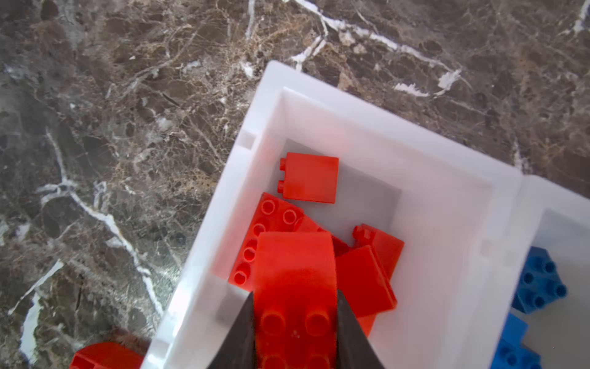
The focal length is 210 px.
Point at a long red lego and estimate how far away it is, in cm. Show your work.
Location: (296, 272)
Endpoints: (254, 300), (336, 300)
Span in the image = 336 - 254 = 82 px
True span: about 2.9 cm
Depth = focal length * true span / span in the image = 210 * 2.9 / 82 = 7.4 cm
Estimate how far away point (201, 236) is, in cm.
8.9
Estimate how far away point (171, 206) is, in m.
0.167
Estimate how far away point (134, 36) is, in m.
0.172
